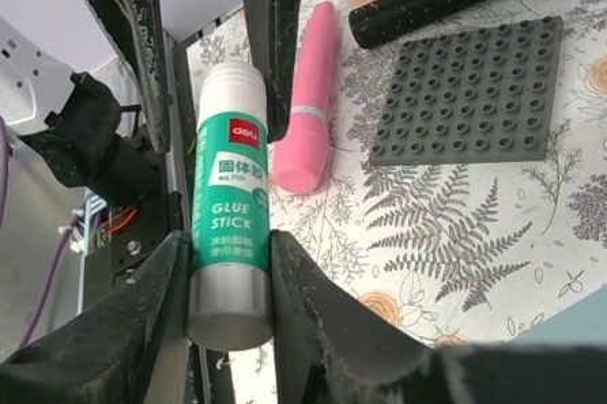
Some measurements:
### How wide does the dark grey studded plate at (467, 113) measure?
Something like 12.6 cm.

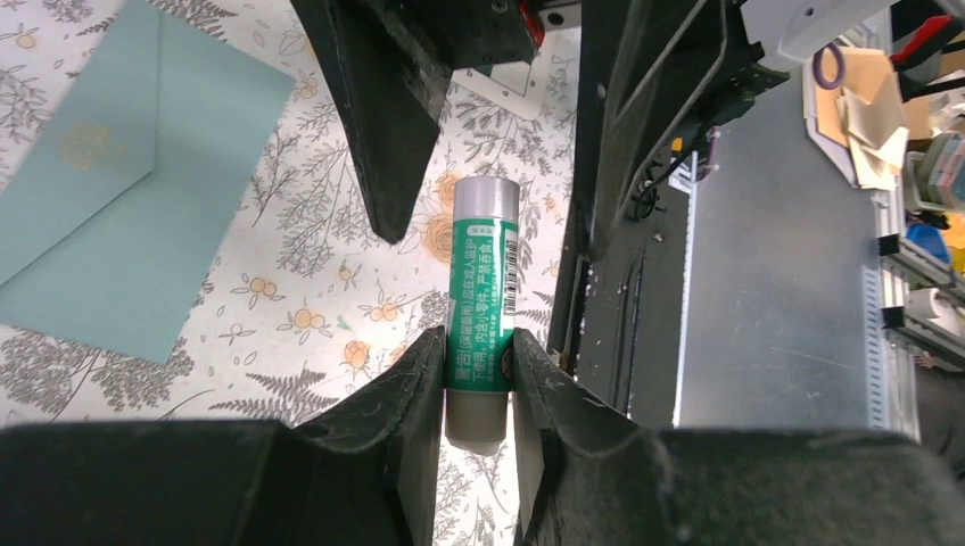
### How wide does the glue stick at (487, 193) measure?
Something like 1.8 cm.

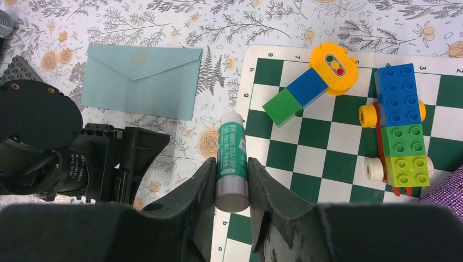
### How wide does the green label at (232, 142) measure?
Something like 1.8 cm.

